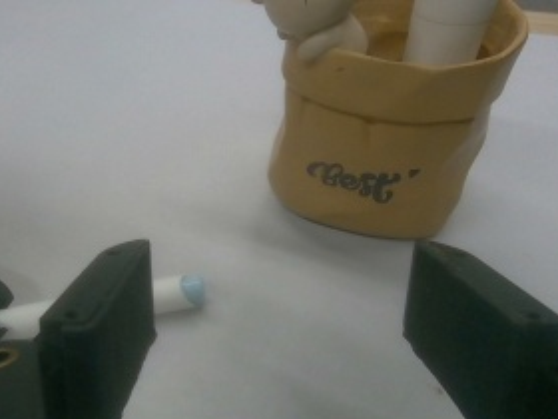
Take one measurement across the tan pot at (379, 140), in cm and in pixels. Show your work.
Real size ≈ 6.8 cm
Opposite edges: (286, 98), (486, 123)
Size in the image = √((486 - 286)² + (123 - 98)²) = 202 px
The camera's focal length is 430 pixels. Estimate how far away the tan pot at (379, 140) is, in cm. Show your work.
Depth = focal length · real size / size in the image = 430 · 6.8 / 202 = 14.5 cm
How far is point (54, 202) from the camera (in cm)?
21.9
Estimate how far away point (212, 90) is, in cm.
28.1
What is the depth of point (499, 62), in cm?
12.4
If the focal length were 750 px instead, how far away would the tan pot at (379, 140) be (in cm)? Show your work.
Depth = focal length · real size / size in the image = 750 · 6.8 / 202 = 25.2 cm
